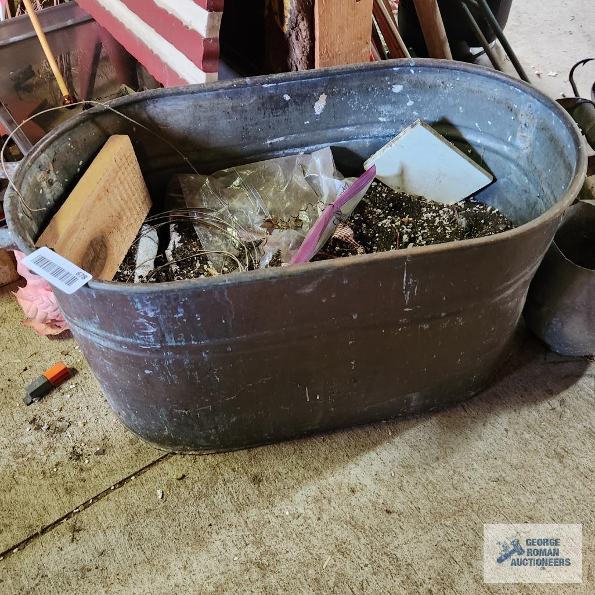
[request] whats closer to the camera the tub rim at (334,262) or the clear plastic bag at (262,205)
[reply] the tub rim
[request] longest dimension the auction tag at (56,270)
(Unit: millimeters)
[reply] 61 millimeters
[request] Distance of the auction tag at (56,270) from the lens (millimeters)?
[reply] 784 millimeters
[request] how long the tub rim at (334,262) is (millimeters)?
[reply] 594 millimeters
